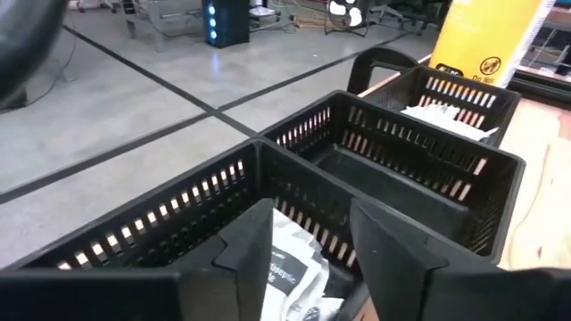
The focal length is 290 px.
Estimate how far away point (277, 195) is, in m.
0.20
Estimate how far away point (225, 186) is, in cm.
18.8
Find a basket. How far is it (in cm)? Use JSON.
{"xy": [444, 178], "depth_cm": 23.4}
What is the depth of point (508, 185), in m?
0.18
